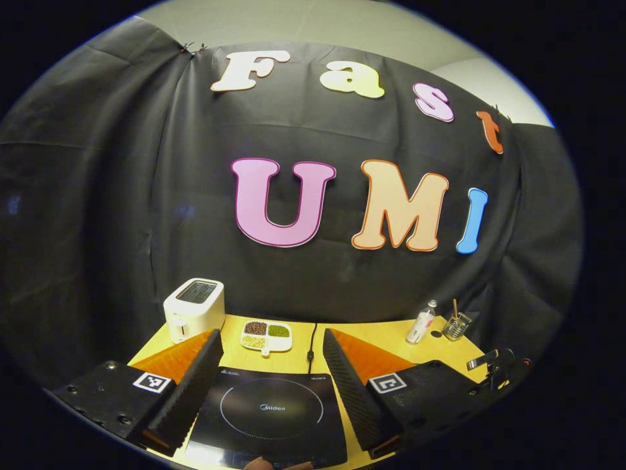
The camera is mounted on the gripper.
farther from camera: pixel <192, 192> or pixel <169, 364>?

Pixel <192, 192>.

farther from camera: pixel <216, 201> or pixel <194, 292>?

Pixel <216, 201>.

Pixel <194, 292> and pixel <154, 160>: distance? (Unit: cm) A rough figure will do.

53 cm.

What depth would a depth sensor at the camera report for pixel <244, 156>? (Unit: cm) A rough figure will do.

58 cm.

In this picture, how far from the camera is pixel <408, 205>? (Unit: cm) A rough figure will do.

63 cm.

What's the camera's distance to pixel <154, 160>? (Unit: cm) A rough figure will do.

52 cm.

